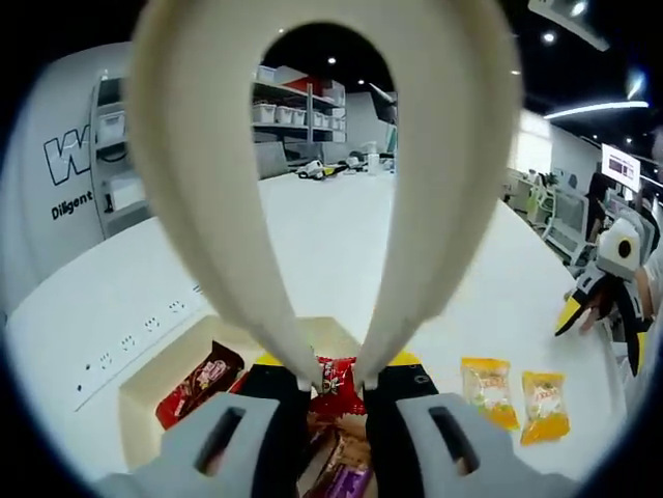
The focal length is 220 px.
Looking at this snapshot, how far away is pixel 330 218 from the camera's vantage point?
48.3 centimetres

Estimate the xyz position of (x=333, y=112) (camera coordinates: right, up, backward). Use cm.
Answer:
(-6.3, 258.2, -359.9)

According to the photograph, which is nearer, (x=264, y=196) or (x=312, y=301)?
(x=312, y=301)

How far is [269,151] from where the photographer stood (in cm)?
226.4

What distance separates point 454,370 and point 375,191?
0.68 m

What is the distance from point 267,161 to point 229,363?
8.092 feet

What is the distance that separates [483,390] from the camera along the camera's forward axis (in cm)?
10.7

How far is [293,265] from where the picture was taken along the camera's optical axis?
303mm

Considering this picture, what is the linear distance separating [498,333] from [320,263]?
0.819 ft

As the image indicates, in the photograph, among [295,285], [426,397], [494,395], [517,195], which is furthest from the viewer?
[517,195]

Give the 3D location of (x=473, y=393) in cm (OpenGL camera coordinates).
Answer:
(10.0, -10.6, -10.9)

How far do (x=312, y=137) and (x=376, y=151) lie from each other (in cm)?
232.1

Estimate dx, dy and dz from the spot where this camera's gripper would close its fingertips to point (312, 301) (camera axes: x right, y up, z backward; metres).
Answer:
(-0.024, -0.008, -0.111)

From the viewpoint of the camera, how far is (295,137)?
3.09m

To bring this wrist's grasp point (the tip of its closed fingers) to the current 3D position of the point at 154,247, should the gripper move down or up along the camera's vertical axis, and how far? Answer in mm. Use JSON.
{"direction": "up", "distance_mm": 52}

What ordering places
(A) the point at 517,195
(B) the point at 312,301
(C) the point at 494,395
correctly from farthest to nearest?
(A) the point at 517,195 > (B) the point at 312,301 > (C) the point at 494,395

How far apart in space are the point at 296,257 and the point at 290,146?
3.22 meters

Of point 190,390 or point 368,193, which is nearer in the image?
point 190,390

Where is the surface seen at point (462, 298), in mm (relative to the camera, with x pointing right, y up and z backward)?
(155, -61, -232)

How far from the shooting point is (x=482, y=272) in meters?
0.28

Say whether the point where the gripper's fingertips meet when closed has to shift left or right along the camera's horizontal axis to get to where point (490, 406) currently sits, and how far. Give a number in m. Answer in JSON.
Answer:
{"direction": "right", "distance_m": 0.111}

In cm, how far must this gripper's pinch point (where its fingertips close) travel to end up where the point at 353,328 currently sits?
8.3

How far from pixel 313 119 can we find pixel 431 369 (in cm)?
357.4

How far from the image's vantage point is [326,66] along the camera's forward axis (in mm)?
3232

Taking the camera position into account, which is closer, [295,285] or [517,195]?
[295,285]

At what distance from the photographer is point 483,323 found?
0.625ft

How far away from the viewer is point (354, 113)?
3.80 m
